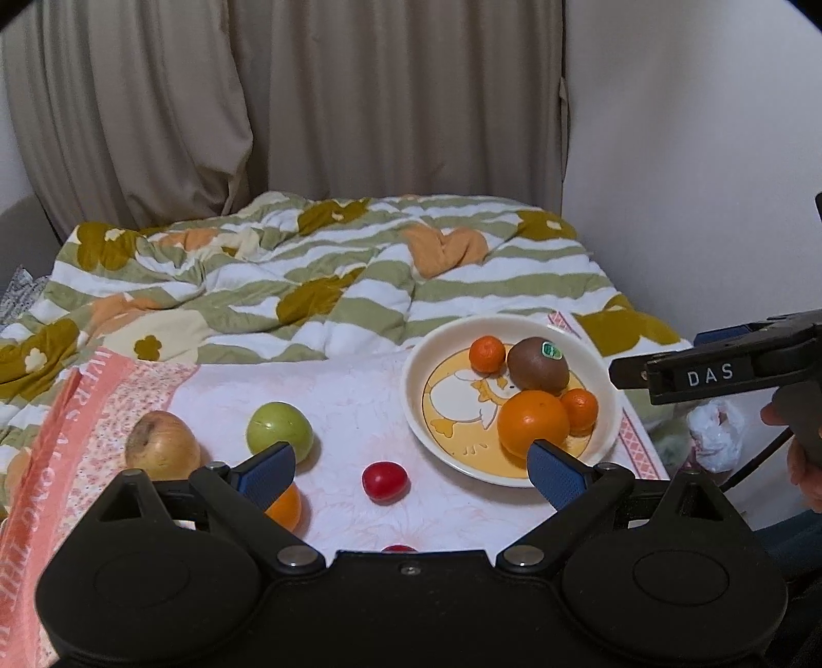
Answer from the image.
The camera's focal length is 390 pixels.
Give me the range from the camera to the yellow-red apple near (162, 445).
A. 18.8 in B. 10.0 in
B

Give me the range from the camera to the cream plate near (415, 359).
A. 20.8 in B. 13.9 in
B

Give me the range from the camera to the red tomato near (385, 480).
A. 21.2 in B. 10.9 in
B

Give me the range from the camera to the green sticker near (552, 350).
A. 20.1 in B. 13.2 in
B

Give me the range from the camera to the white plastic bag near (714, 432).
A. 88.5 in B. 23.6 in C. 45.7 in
B

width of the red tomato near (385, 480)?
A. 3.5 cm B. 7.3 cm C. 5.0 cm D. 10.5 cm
A

